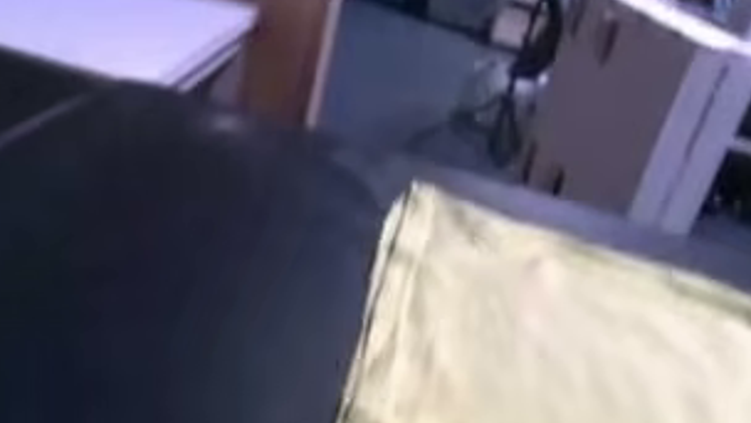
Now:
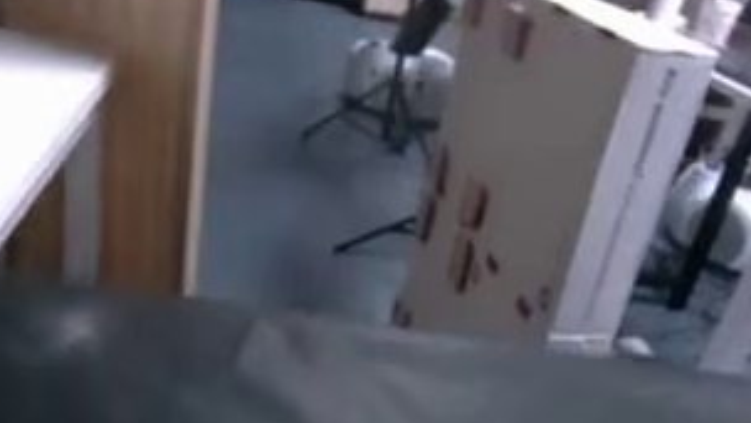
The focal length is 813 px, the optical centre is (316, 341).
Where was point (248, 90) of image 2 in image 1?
[367, 94]
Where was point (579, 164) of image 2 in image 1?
[639, 145]
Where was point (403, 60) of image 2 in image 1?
[517, 81]
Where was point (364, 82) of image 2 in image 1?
[478, 99]
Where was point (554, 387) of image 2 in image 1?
[544, 212]
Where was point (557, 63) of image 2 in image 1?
[633, 62]
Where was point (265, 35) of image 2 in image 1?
[392, 49]
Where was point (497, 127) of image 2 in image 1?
[579, 119]
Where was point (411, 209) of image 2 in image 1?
hidden
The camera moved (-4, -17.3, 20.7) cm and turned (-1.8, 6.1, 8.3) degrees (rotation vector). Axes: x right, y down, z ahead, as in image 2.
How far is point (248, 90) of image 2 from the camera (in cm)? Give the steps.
In image 1: (367, 94)
Lens distortion: small
Without the rotation = (367, 94) rotated by (1.8, -6.1, -8.3) degrees = (242, 67)
Shift in y = 67 - 90 = -23 px
Pixels from centre = 67 - 341 = -274 px
Depth = (focal length * move down - pixels from centre * move ahead) / shift = (813 * (-17.3) - (-274) * 20.7) / (-23) = (-14064.9 - (-5671.8)) / (-23) = -8393.1 / (-23) = 364.9 cm
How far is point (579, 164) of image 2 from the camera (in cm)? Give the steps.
In image 1: (639, 145)
Lens distortion: small
Without the rotation = (639, 145) rotated by (1.8, -6.1, -8.3) degrees = (513, 87)
Shift in y = 87 - 164 = -77 px
Pixels from centre = 87 - 341 = -254 px
Depth = (focal length * move down - pixels from centre * move ahead) / shift = (813 * (-17.3) - (-254) * 20.7) / (-77) = (-14064.9 - (-5257.8)) / (-77) = -8807.1 / (-77) = 114.4 cm
